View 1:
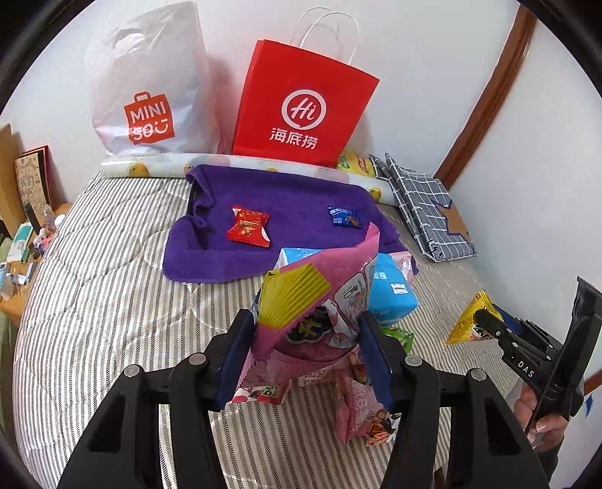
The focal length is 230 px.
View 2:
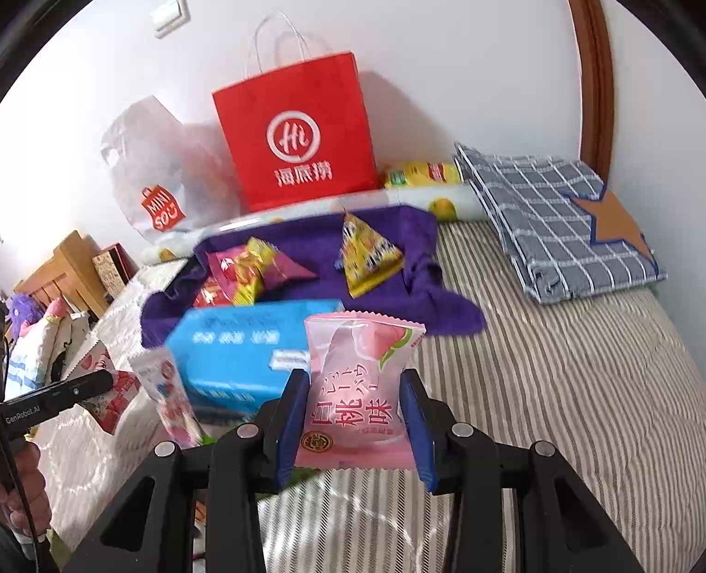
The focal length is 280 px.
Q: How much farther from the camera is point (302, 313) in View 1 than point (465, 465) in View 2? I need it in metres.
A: 0.032 meters
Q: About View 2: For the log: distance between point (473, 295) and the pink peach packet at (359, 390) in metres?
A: ~0.211 meters
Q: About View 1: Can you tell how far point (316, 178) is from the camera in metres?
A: ~0.437 meters
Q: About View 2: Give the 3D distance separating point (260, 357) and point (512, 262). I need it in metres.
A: ~0.282 meters
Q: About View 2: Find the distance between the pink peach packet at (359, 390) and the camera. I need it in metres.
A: ~0.106 meters
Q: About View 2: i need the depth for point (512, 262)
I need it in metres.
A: ~0.292 meters
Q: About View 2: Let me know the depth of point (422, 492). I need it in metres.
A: ~0.140 meters
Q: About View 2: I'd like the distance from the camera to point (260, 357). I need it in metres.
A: ~0.177 meters
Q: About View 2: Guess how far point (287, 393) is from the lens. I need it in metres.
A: ~0.096 meters
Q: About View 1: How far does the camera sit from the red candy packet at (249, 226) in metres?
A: ~0.294 meters
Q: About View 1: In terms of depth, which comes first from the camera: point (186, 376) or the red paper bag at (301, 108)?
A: point (186, 376)
